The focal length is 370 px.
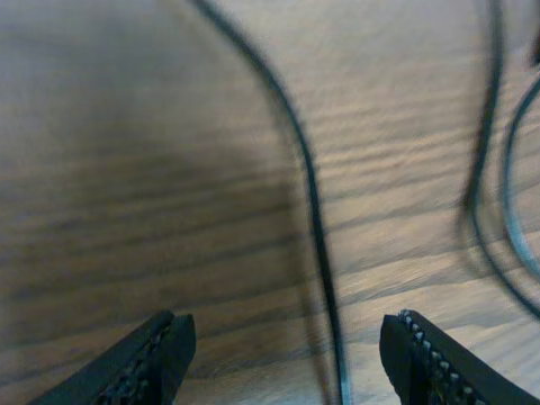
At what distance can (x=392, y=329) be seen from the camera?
0.315 feet

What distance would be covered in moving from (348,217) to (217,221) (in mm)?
53

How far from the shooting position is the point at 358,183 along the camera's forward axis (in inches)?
6.09

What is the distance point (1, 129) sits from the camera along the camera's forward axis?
0.126 meters

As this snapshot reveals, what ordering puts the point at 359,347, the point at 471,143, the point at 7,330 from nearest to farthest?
the point at 7,330 → the point at 359,347 → the point at 471,143

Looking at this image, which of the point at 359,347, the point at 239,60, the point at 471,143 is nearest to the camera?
the point at 359,347

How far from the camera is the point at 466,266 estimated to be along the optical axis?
15.7 centimetres

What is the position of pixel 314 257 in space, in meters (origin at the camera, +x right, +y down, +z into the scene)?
(0.017, 0.021, 0.141)

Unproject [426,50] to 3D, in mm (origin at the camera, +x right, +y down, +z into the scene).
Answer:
(83, -80, 187)

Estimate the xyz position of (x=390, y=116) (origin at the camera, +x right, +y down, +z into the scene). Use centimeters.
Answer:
(5.7, -4.0, 16.9)

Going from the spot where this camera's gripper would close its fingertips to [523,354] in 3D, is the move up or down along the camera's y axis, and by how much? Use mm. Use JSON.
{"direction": "down", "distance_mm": 33}

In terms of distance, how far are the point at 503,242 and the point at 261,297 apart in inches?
4.69

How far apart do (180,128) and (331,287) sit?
8.4 centimetres

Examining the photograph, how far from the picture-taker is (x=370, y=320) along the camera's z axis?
0.458 feet

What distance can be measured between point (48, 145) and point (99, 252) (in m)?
0.041

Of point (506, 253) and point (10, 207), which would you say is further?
point (506, 253)

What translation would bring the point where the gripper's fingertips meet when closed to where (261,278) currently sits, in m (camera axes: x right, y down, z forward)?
(-0.007, -0.006, 0.039)

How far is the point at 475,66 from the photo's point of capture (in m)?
0.193

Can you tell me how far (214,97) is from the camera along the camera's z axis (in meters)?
0.149

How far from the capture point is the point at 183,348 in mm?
107

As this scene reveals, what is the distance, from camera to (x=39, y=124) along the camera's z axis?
0.425 ft

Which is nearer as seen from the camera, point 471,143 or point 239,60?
point 239,60

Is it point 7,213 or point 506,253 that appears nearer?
point 7,213

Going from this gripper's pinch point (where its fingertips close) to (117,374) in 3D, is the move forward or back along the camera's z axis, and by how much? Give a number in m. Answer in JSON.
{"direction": "back", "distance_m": 0.027}

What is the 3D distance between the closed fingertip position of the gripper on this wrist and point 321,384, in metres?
0.048

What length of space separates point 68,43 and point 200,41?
0.049 m

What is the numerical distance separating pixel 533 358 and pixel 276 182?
137 millimetres
